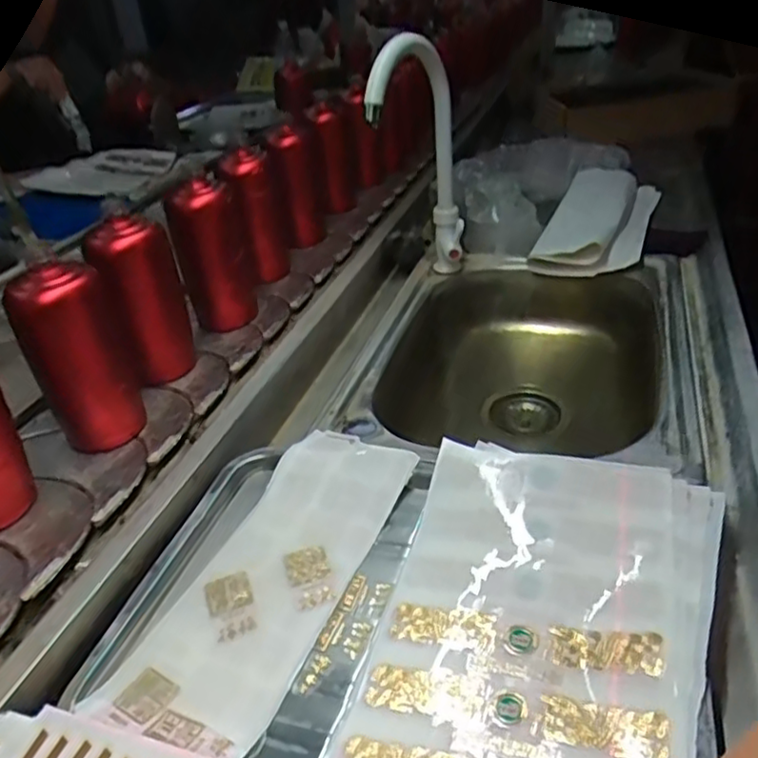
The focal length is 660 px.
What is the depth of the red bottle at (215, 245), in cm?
77.6
